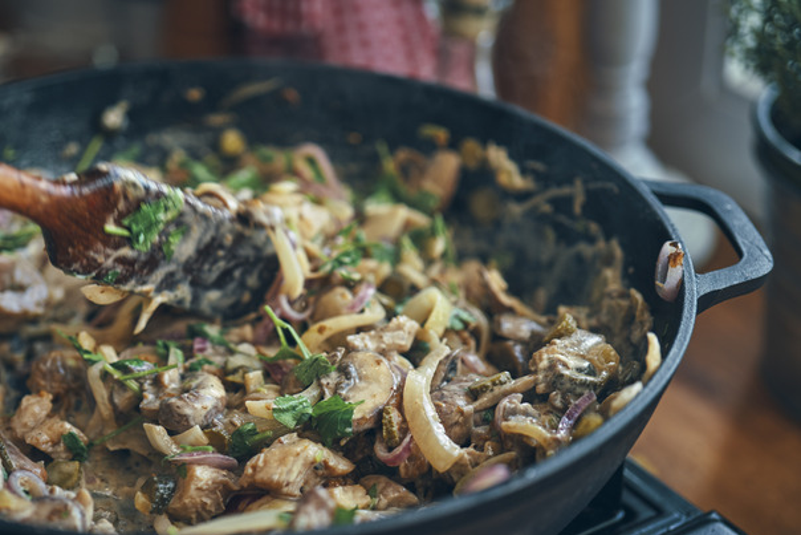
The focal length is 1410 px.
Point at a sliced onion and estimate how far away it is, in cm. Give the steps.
Position in the image: (429, 414)
Edge pixels: (425, 357), (439, 471)
Size in the image = sqrt((439 - 425)^2 + (471 - 357)^2) = 115 px
True size ≈ 3.6 cm
Depth = focal length * true size / size in the image = 1410 * 3.6 / 115 = 44.1 cm
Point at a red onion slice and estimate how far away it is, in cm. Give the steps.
Position in the image: (206, 459)
Edge pixels: (170, 457), (236, 462)
Size in the image = sqrt((236 - 170)^2 + (462 - 457)^2) = 66 px
True size ≈ 2.1 cm
Depth = focal length * true size / size in the image = 1410 * 2.1 / 66 = 44.9 cm
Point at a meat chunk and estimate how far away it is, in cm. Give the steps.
Position in the image: (293, 466)
Edge pixels: (242, 475), (350, 461)
Size in the image = sqrt((350 - 242)^2 + (475 - 461)^2) = 109 px
True size ≈ 3.4 cm
Depth = focal length * true size / size in the image = 1410 * 3.4 / 109 = 44.0 cm
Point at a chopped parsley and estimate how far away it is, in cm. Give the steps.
Position in the image: (304, 355)
Edge pixels: (263, 308), (318, 377)
Size in the image = sqrt((318 - 263)^2 + (377 - 308)^2) = 88 px
True size ≈ 2.9 cm
Depth = focal length * true size / size in the image = 1410 * 2.9 / 88 = 46.5 cm
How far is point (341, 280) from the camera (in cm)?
51.2
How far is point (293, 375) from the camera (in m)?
0.47
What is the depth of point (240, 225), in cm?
49.8
